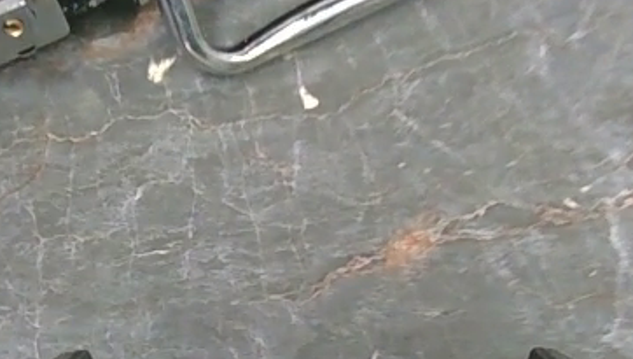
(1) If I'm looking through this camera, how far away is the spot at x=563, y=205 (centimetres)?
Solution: 22.5 cm or so.
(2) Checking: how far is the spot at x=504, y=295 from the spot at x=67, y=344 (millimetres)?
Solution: ~122 mm
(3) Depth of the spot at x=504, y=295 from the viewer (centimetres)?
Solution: The depth is 21.2 cm.
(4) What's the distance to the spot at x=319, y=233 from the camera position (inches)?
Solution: 8.6 in from the camera.
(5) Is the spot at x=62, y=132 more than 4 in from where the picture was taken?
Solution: Yes
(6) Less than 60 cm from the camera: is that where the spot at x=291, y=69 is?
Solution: Yes
